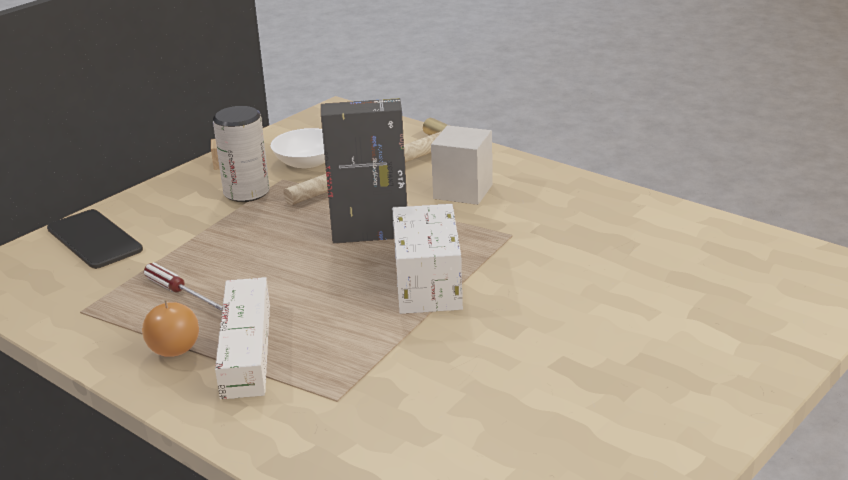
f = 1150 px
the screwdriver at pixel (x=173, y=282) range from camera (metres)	1.4
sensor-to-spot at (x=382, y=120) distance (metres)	1.4
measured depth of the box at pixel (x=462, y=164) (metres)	1.6
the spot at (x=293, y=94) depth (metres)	4.3
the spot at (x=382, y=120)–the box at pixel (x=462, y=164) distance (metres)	0.2
